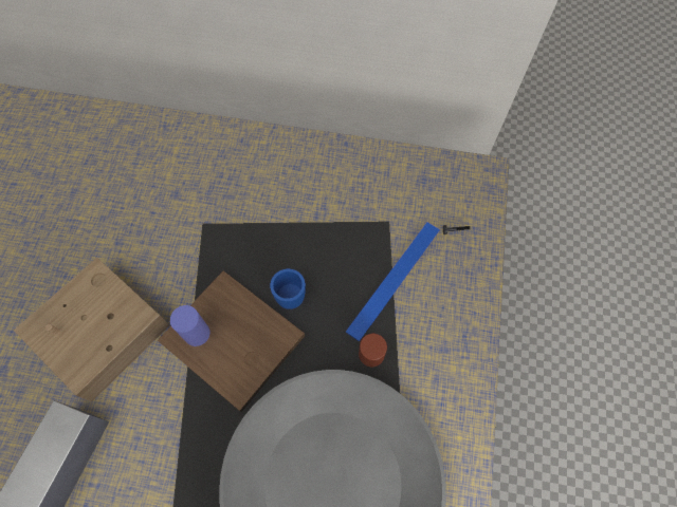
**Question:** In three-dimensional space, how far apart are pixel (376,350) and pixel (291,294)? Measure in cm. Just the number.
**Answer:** 15.2

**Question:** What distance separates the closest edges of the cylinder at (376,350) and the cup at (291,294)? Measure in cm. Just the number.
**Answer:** 10.1

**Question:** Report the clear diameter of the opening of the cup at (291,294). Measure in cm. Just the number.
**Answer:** 3.9

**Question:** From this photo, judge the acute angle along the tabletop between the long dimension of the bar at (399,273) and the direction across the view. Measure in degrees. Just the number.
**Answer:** 54

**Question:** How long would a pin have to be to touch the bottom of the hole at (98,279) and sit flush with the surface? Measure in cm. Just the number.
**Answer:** 0.5

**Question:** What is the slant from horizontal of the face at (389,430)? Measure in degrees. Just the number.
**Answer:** 35

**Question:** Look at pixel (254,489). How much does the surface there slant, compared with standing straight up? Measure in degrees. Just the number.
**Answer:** 55

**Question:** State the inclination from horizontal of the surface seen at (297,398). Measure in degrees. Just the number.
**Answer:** 37

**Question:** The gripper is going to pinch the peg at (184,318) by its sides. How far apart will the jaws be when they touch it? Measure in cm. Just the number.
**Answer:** 3.5

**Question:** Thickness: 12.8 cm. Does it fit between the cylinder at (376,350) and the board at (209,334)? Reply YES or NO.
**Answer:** NO

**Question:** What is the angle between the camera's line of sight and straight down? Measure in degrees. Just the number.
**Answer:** 25

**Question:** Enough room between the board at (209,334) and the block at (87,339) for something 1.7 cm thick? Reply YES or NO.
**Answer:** NO

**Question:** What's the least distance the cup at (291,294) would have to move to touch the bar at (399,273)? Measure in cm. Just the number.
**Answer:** 7.4

